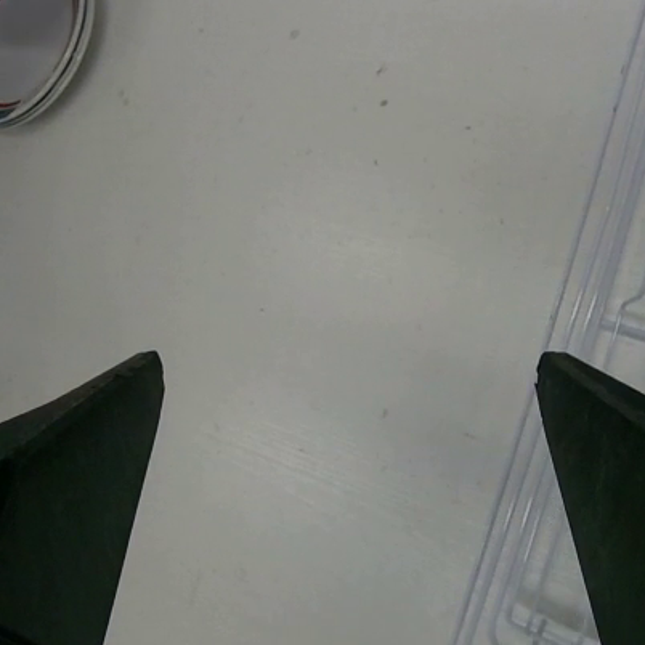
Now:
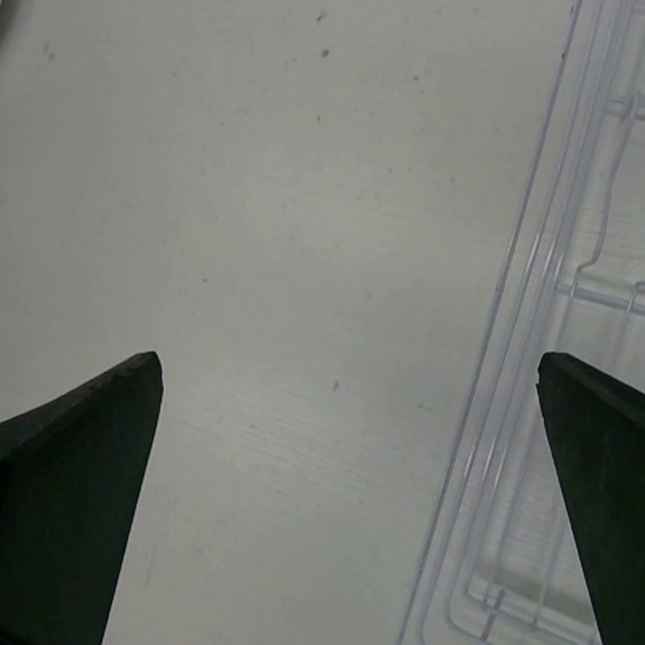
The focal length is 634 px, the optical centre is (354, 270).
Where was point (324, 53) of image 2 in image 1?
[383, 103]
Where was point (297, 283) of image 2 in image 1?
[351, 314]
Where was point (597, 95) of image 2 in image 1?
[640, 147]
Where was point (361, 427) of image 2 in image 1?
[409, 454]
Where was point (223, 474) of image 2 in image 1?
[272, 496]
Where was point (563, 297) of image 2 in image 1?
[607, 334]
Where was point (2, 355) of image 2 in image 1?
[62, 375]
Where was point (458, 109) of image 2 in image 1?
[508, 157]
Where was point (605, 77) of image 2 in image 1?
out of view
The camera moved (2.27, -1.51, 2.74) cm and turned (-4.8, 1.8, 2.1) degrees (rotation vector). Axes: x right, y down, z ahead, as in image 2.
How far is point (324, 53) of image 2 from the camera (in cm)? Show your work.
Same point in image 1: (383, 103)
Lens distortion: small
Corrected for the turn = (383, 103) rotated by (4.8, -1.8, -2.1) degrees = (356, 44)
Shift in x = 356 - 324 = 32 px
Pixels from centre = 356 - 354 = 2 px
Depth = (focal length · move right - pixels from centre · move ahead) / shift = (634 · 2.27 - 2 · 2.74) / 32 = (1439.18 - 5.48) / 32 = 1433.7 / 32 = 44.8 cm
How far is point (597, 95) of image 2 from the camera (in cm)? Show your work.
Same point in image 1: (640, 147)
Lens distortion: small
Corrected for the turn = (640, 147) rotated by (4.8, -1.8, -2.1) degrees = (616, 83)
Shift in x = 616 - 597 = 19 px
Pixels from centre = 616 - 354 = 262 px
Depth = (focal length · move right - pixels from centre · move ahead) / shift = (634 · 2.27 - 262 · 2.74) / 19 = (1439.18 - 717.88) / 19 = 721.3 / 19 = 38.0 cm
